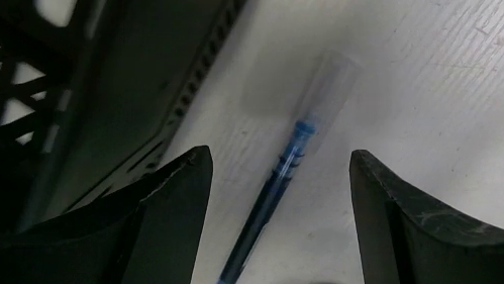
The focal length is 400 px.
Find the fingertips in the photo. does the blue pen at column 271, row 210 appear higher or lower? Lower.
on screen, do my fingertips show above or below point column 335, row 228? Above.
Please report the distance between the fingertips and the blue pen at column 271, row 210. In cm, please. Approx. 4 cm.
